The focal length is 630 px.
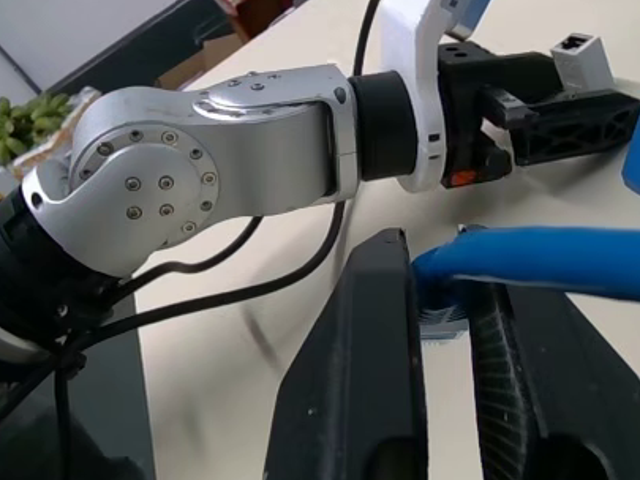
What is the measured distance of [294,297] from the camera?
1.030ft

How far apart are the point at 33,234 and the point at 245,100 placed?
0.093 m

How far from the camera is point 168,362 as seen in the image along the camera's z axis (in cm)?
33.2

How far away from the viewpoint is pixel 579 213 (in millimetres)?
255

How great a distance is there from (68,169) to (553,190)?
0.660 ft

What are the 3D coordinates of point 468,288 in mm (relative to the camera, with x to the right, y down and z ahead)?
(19, 6, 80)

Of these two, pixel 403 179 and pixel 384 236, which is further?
pixel 403 179

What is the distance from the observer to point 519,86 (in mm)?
263

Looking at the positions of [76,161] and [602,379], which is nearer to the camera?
[602,379]

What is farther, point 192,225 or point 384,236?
point 192,225

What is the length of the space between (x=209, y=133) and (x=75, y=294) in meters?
0.086

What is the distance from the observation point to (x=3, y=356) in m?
0.259

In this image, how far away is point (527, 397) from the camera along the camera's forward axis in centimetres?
6.2

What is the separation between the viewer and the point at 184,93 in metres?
0.250

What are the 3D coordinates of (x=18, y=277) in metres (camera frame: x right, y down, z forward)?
(-0.113, 0.014, 0.244)

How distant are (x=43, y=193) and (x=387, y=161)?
13.4 centimetres

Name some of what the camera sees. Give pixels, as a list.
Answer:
- blue cable (631, 262)

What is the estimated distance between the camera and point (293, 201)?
0.261 metres
